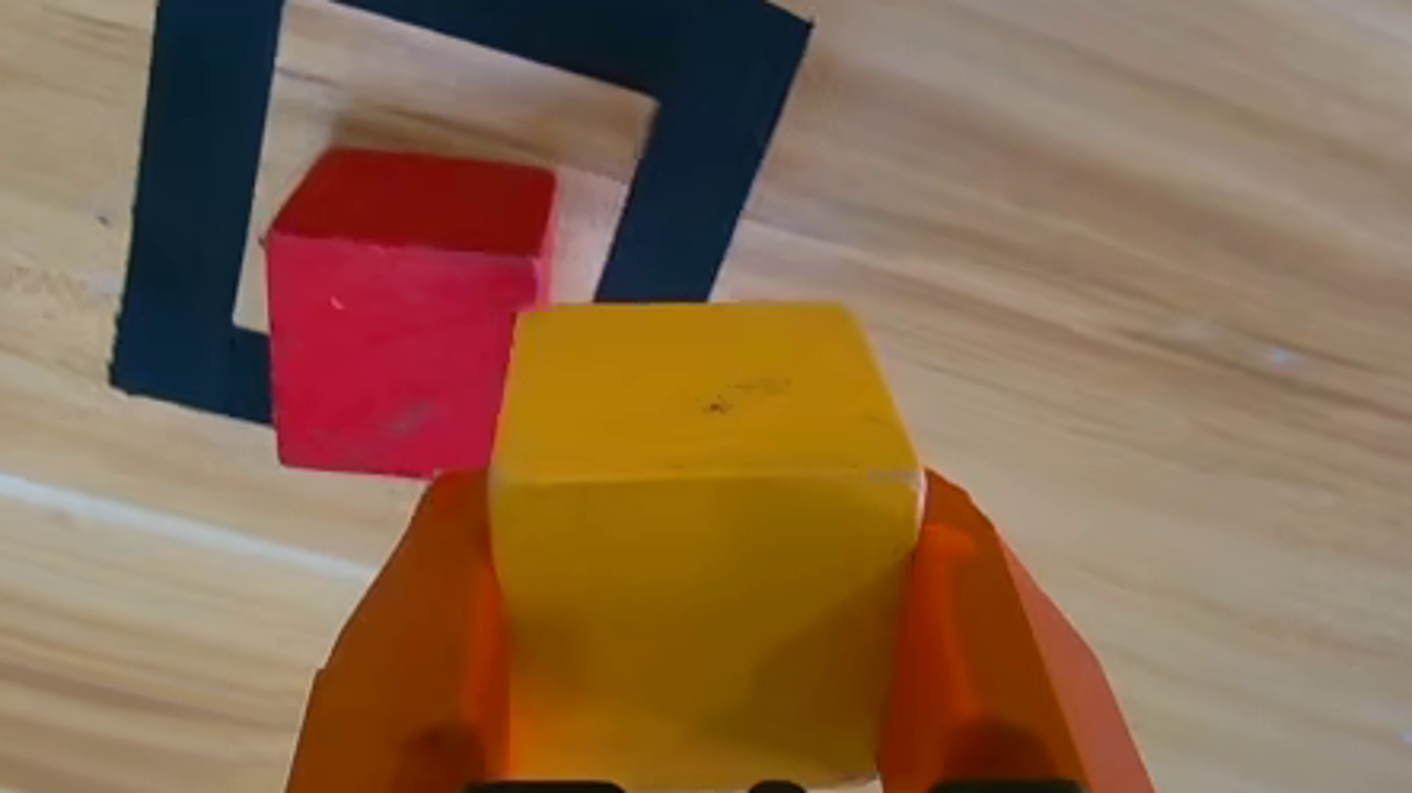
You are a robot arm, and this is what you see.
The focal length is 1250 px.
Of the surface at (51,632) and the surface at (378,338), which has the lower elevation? The surface at (51,632) is lower.
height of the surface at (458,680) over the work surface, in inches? Its height is 5.0 inches.
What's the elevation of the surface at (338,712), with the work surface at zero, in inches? It's 5.1 inches up.
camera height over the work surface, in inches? The camera is at 8.2 inches.
